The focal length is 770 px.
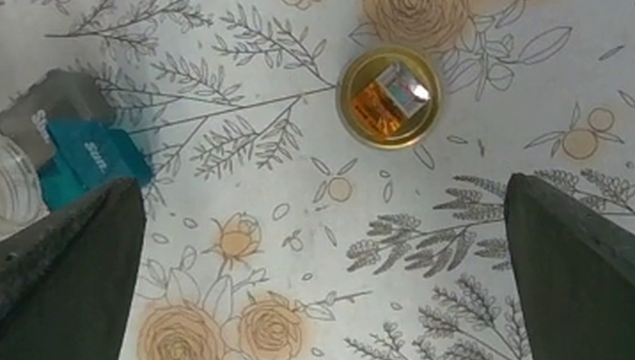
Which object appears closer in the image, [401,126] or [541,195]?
[541,195]

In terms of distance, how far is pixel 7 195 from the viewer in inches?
10.71

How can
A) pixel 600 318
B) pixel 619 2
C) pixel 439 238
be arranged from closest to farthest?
pixel 600 318 < pixel 619 2 < pixel 439 238

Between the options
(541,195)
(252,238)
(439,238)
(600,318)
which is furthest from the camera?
(252,238)

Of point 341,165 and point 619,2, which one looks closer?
point 619,2

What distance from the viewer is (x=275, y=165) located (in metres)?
0.302

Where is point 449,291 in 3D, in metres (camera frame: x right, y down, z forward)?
(0.049, 0.041, 0.289)

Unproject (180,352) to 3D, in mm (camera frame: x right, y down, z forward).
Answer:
(-57, 70, 325)

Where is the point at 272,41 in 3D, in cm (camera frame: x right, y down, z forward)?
(-1.8, -5.4, 29.5)

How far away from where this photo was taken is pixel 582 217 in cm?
11.9

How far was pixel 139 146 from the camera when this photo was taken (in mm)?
317

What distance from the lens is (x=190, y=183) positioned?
31.3 cm

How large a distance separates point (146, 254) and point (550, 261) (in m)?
0.228

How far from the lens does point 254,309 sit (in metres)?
0.313

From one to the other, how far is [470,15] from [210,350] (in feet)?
0.555

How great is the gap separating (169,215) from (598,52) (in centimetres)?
17.8

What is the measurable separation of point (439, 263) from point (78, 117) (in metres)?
0.148

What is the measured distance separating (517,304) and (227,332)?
4.53 inches

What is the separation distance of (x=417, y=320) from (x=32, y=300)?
0.695 feet

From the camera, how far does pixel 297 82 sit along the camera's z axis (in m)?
0.294

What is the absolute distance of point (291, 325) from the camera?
0.309m

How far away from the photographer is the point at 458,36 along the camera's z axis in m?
0.274

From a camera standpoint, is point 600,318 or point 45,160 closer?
point 600,318
